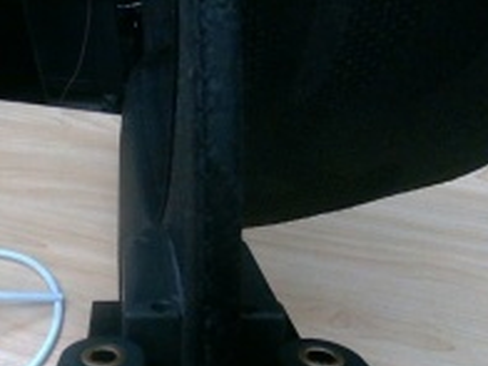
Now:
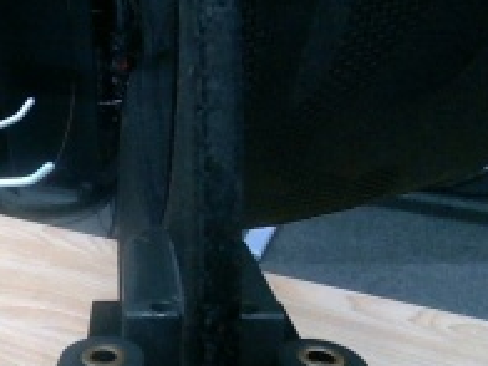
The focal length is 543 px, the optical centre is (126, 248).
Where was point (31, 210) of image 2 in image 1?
hidden
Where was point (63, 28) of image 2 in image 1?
out of view
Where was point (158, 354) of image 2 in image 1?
on the gripper
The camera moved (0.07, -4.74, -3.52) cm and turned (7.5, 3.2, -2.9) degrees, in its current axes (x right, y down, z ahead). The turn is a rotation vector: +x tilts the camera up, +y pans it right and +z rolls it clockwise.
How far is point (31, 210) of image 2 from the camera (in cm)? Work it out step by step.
Same point in image 1: hidden, so can't triangulate
Depth ~ 174.7 cm
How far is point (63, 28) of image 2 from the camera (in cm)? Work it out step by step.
Same point in image 1: out of view, so can't triangulate
Depth ~ 154.6 cm
